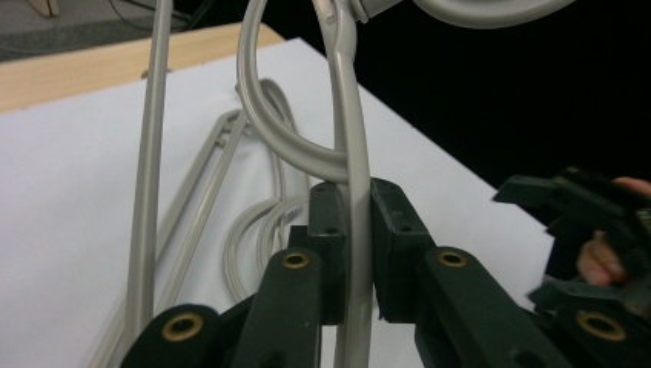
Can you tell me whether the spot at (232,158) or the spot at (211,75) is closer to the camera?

The spot at (232,158)

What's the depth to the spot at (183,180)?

About 32.6 centimetres

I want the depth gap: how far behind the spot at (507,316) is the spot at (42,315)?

About 17.2 centimetres

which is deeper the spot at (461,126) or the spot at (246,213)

The spot at (461,126)

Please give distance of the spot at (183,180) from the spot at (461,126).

About 69.9 centimetres

